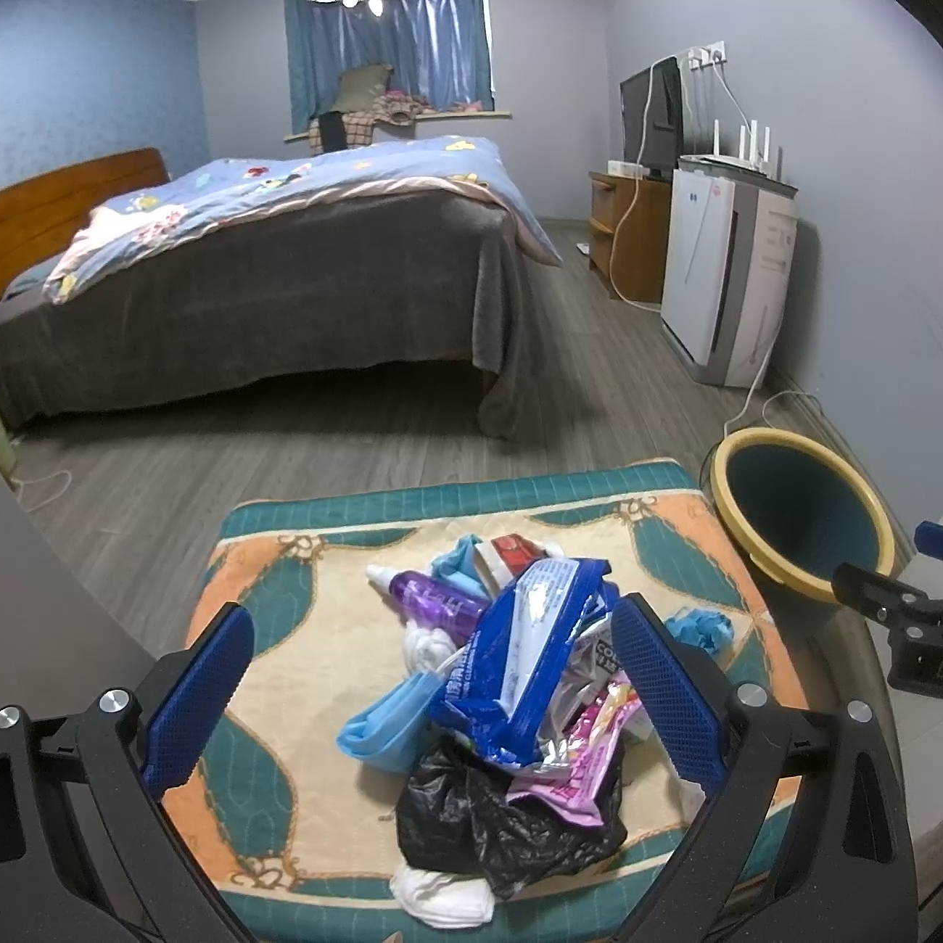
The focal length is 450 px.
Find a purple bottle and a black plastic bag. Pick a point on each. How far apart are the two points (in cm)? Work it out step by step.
Purple bottle: pixel (423, 600), depth: about 33.4 cm
Black plastic bag: pixel (455, 820), depth: about 20.9 cm
Difference in the image plane: about 11.1 cm
Depth difference = 33.4 - 20.9 = 12.5 cm
Total distance = sqrt(difference in the image plane^2 + depth difference^2) = sqrt(11.1^2 + 12.5^2) = 16.7 cm
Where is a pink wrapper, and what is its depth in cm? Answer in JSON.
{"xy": [593, 738], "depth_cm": 23.2}
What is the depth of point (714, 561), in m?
0.35
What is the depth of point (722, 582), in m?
0.34
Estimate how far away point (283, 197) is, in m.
0.76
